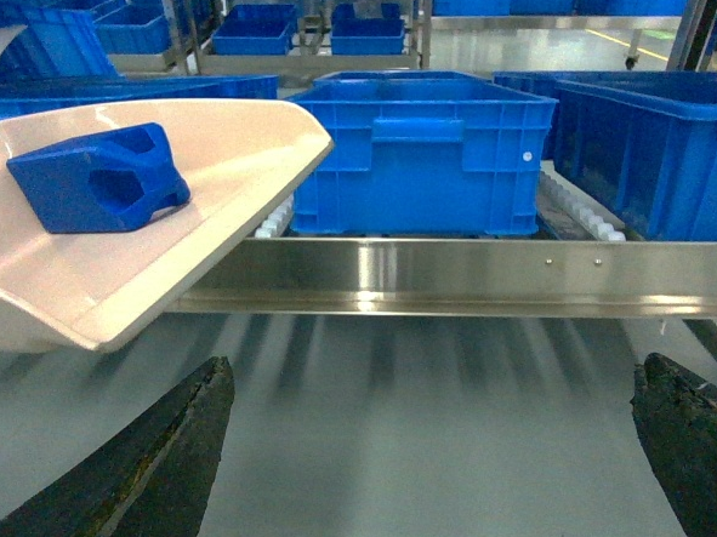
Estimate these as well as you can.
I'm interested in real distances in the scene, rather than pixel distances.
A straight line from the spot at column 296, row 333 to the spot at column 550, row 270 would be 56 centimeters long.
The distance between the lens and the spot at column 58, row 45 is 121 centimeters.
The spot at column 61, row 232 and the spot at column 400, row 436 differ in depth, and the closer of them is the spot at column 61, row 232.
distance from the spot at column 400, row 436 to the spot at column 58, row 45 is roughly 123 centimeters
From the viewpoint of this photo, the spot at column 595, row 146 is 78 centimeters away.
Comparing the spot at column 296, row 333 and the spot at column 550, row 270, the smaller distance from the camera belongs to the spot at column 550, row 270.
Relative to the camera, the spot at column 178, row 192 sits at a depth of 29 centimeters.
